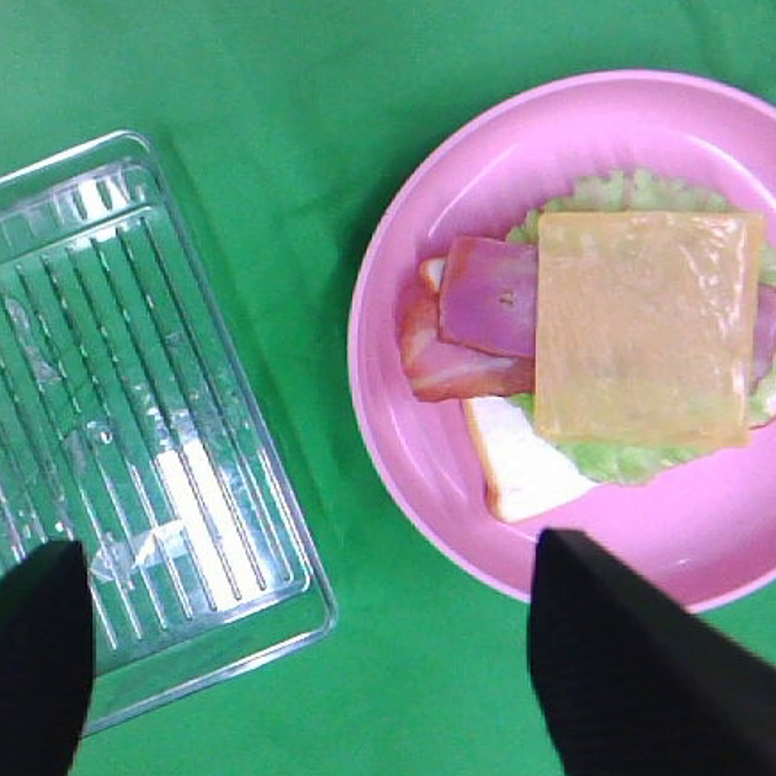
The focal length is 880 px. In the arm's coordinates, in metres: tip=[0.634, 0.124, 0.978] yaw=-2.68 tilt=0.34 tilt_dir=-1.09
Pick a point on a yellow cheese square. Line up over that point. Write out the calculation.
Yellow cheese square: pixel (648, 292)
Spot straight below the gripper: (295, 427)
Error right in the image ~ 0.131 m
Error up in the image ~ 0.057 m
Image right, in the arm's axes = (cos(yaw), sin(yaw)) = (cos(-2.68), sin(-2.68)) = (-0.895, -0.445)
Image up, in the arm's axes = (-sin(yaw), cos(yaw)) = (0.445, -0.895)
Move = error right * image right + error up * image up = 0.131 * (-0.895, -0.445) + 0.057 * (0.445, -0.895) = (-0.092, -0.109) m
New position = tip + move = (0.634, 0.124) + (-0.092, -0.109) = (0.542, 0.015) m
Length of the move = sqrt((-0.092)**2 + (-0.109)**2) = 0.143 m
Lined up before the move (within 0.02 m)? 0.143 >= 0.02, so no
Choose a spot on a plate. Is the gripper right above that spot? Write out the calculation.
Plate: pixel (730, 518)
Spot straight below the gripper: (295, 427)
Error right in the image ~ 0.176 m
Error up in the image ~ -0.033 m
Image right, in the arm's axes = (cos(yaw), sin(yaw)) = (cos(-2.68), sin(-2.68)) = (-0.895, -0.445)
Image up, in the arm's axes = (-sin(yaw), cos(yaw)) = (0.445, -0.895)
Move = error right * image right + error up * image up = 0.176 * (-0.895, -0.445) + (-0.033) * (0.445, -0.895) = (-0.172, -0.049) m
New position = tip + move = (0.634, 0.124) + (-0.172, -0.049) = (0.462, 0.075) m
Length of the move = sqrt((-0.172)**2 + (-0.049)**2) = 0.179 m
Lined up (within 0.02 m)? 0.179 >= 0.02, so no
